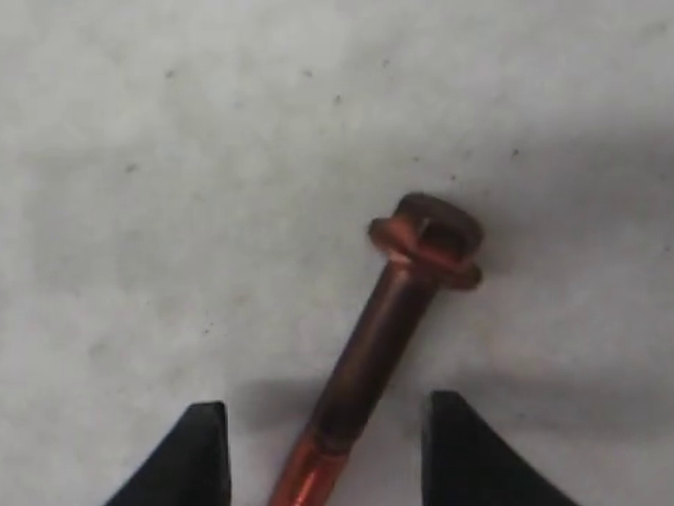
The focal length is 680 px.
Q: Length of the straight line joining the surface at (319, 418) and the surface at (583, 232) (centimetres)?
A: Approximately 6cm.
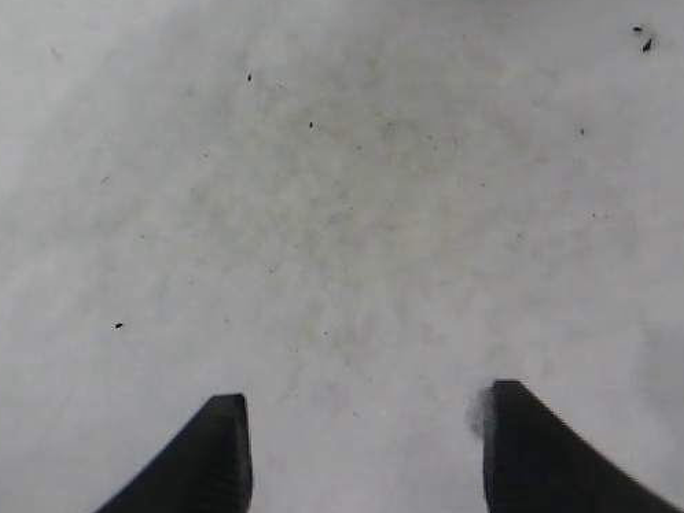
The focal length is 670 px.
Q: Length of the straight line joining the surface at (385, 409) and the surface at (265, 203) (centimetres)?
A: Approximately 12cm.
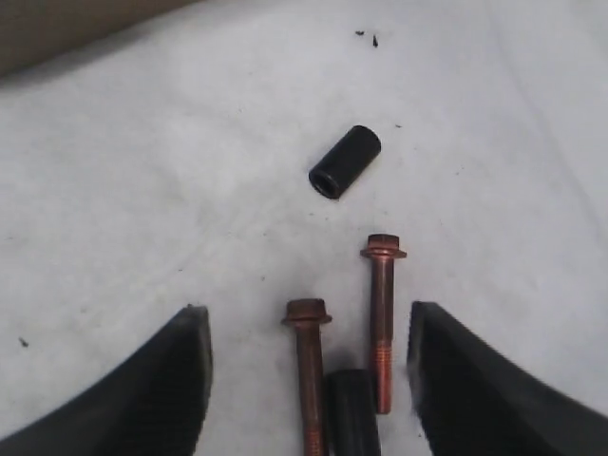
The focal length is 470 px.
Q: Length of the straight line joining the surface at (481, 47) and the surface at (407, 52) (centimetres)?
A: Approximately 6cm.
